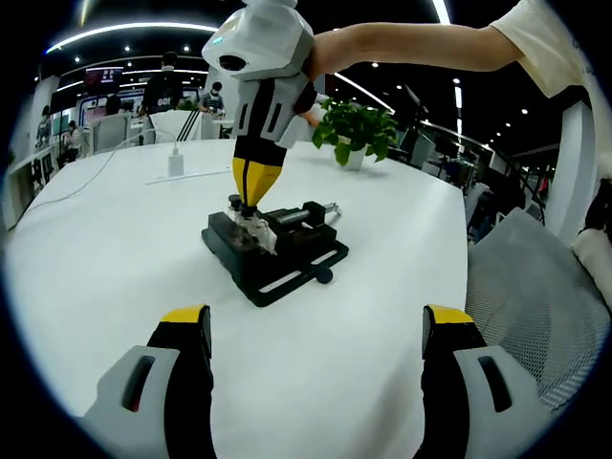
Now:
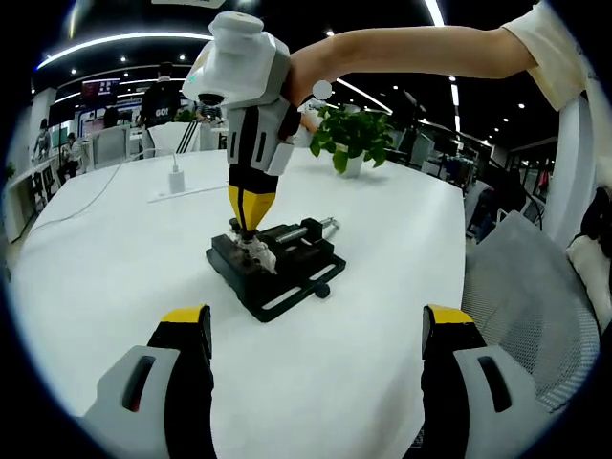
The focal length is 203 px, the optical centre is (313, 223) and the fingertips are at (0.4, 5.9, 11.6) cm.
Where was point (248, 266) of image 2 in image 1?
[246, 244]
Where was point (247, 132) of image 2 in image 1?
[259, 104]
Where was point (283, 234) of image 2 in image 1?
[284, 216]
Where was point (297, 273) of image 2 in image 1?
[298, 257]
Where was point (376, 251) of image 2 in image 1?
[378, 241]
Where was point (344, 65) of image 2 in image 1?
[360, 53]
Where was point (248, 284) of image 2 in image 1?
[245, 264]
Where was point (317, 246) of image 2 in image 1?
[319, 230]
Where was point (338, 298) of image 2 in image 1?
[340, 285]
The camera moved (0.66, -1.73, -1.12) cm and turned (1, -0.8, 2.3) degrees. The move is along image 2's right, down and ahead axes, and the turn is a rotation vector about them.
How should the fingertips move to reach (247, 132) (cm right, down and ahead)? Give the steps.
In image 1: (259, 104)
Lens distortion: too large to triangulate
Depth ≈ 17.7 cm
Right of the camera ≈ -6.5 cm
Down from the camera ≈ -8.9 cm
Offset = (right, down, depth) - fingertips = (-6.5, -8.9, 17.7) - (0.4, 5.9, 11.6) = (-6.9, -14.8, 6.1) cm
Between the fingers? no
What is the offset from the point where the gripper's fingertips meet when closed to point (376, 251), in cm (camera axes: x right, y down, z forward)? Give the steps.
In image 1: (378, 241)
Lens distortion: small
Corrected for the turn = (378, 241) rotated by (-1, 0.8, -2.3) degrees = (382, 242)
Parallax in y = 242 - 251 = -9 px, too small to triangulate
Depth ≈ 33.5 cm
Right of the camera ≈ 10.8 cm
Down from the camera ≈ 5.0 cm
Offset = (right, down, depth) - fingertips = (10.8, 5.0, 33.5) - (0.4, 5.9, 11.6) = (10.4, -0.9, 21.9) cm
Between the fingers? no
